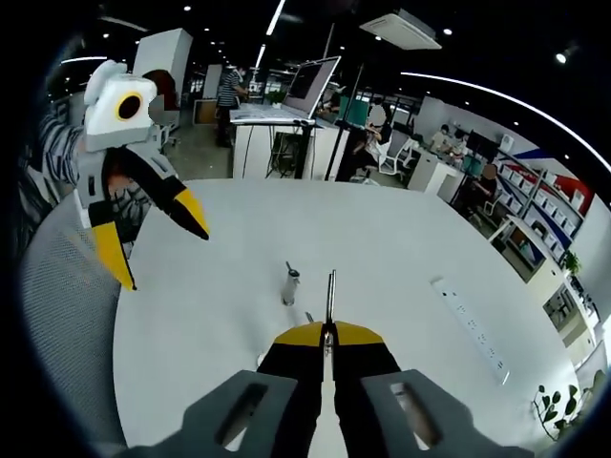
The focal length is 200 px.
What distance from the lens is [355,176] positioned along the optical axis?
2477 millimetres

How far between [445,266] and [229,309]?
1.588ft

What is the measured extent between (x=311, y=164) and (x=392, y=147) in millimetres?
1134

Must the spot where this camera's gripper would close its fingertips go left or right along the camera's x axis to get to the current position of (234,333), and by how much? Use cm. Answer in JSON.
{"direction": "left", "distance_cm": 10.8}

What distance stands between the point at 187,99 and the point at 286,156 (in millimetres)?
3465

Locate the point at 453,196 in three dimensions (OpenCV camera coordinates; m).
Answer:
(2.631, -0.741, 3.240)

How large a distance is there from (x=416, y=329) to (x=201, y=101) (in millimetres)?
5411

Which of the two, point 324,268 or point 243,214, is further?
point 243,214

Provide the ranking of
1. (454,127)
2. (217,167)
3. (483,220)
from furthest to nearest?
(454,127)
(483,220)
(217,167)

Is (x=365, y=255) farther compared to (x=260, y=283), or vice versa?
(x=365, y=255)

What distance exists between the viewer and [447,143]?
3.465m

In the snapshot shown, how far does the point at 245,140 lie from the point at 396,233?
1.896 meters

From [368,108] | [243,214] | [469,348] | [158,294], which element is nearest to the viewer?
[158,294]

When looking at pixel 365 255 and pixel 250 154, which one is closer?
pixel 365 255

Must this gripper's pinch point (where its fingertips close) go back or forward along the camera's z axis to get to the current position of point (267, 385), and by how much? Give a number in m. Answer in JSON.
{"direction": "back", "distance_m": 0.076}

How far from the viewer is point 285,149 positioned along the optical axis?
2535 mm

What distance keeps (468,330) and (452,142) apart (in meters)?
4.567

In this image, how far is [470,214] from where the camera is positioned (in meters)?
3.093

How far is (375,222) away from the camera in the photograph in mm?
512

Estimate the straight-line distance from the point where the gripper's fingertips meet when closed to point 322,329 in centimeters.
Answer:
2.5

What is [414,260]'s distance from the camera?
1.401ft

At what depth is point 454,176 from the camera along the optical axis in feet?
9.911

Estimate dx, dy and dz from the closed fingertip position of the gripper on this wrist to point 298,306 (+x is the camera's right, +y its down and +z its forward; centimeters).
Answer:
(-3.2, 4.0, 14.4)

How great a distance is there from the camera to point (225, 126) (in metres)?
2.953

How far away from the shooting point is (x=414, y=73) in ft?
11.514

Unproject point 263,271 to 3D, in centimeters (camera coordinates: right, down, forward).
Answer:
(-8.5, 5.8, 30.4)

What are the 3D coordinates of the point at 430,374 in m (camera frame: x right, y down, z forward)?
(0.165, 0.208, 0.210)
